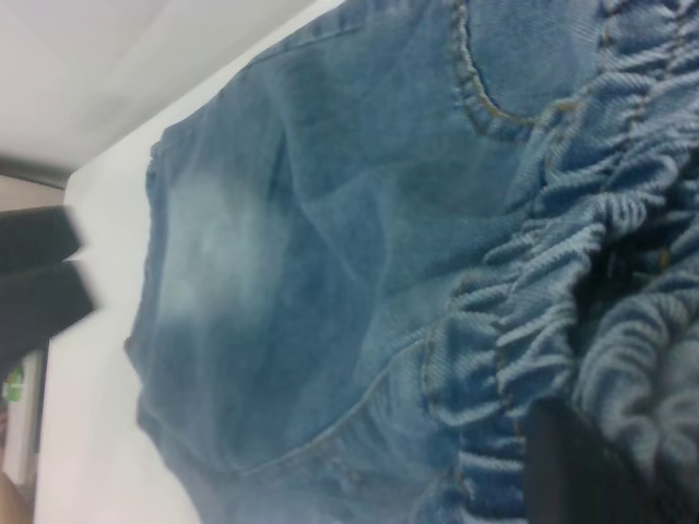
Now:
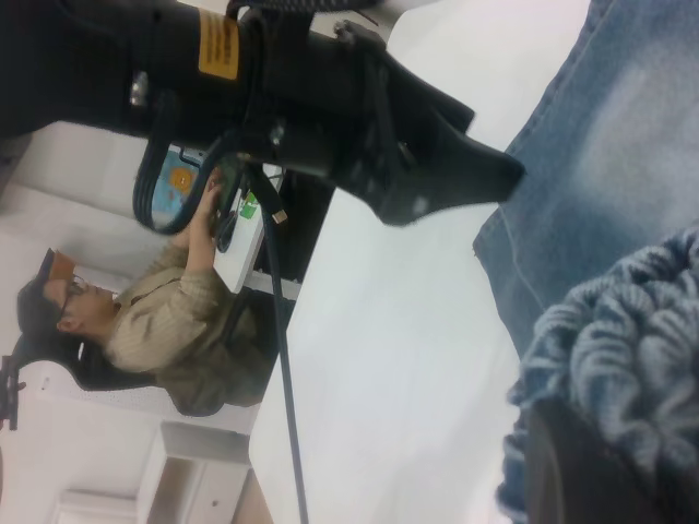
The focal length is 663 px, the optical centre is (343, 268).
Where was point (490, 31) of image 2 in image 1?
[129, 180]
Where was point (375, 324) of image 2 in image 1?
[90, 473]
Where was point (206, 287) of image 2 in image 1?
out of view
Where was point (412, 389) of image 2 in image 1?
out of view
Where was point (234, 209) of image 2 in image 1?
[3, 392]
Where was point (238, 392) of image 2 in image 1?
out of view
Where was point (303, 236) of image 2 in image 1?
hidden
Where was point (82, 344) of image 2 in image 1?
out of view
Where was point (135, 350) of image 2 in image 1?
out of view
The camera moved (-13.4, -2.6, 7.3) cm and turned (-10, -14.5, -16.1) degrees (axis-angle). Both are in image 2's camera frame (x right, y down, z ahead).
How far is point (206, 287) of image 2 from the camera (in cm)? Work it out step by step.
In image 1: out of view, so can't triangulate
Depth by eye ~ 189.2 cm
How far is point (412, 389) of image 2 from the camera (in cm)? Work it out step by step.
In image 1: out of view, so can't triangulate
Depth by eye ~ 55.5 cm
